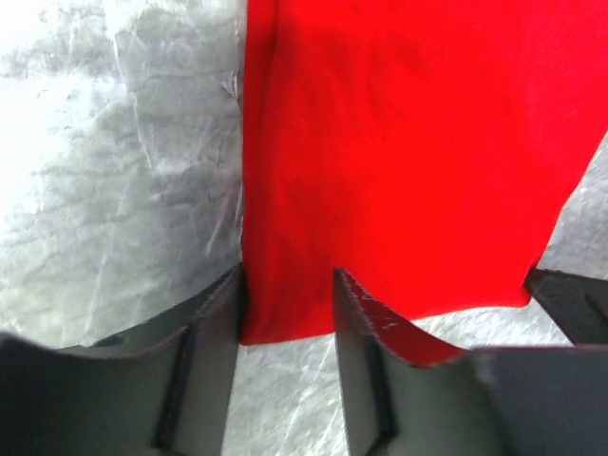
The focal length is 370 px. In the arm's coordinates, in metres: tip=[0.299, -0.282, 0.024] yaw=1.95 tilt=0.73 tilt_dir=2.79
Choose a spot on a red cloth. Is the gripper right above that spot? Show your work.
Red cloth: at (423, 135)
Going straight down, the gripper lands at: (282, 270)
Offset right in the picture ≈ 0.068 m
Offset up in the picture ≈ 0.052 m
Picture right, in the arm's axes = (cos(yaw), sin(yaw)) = (cos(1.95), sin(1.95)) = (-0.370, 0.929)
Picture up, in the arm's axes = (-sin(yaw), cos(yaw)) = (-0.929, -0.370)
Move = offset right · picture right + offset up · picture up = 0.068 · (-0.370, 0.929) + 0.052 · (-0.929, -0.370) = (-0.073, 0.044) m
New position = tip + move = (0.299, -0.282) + (-0.073, 0.044) = (0.226, -0.238) m
Length of the move = √((-0.073)² + 0.044²) = 0.085 m
Lined up (within 0.02 m)? 0.085 ≥ 0.02, so no
